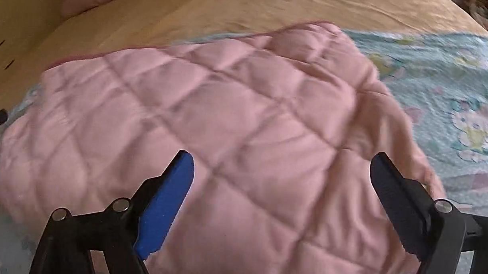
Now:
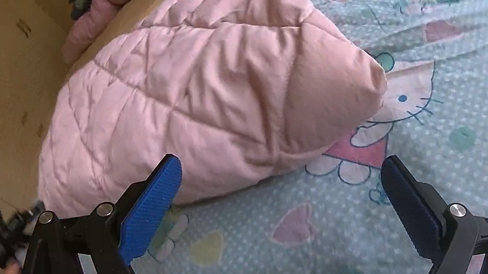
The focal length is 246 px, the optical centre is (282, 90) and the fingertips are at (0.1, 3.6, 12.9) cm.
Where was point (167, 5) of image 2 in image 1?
[234, 53]
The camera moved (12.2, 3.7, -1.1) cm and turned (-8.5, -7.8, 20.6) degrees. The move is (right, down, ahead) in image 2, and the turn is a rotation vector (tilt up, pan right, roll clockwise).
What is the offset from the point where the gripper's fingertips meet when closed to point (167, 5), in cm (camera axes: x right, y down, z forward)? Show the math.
Same point in image 1: (234, 53)
Lens distortion: too large to triangulate
Depth by eye ≈ 28.3 cm
Right of the camera ≈ -15.0 cm
Down from the camera ≈ -11.1 cm
Offset = (right, down, depth) - fingertips = (-15.0, -11.1, 28.3) - (0.1, 3.6, 12.9) = (-15.1, -14.7, 15.4) cm
Between the fingers? no
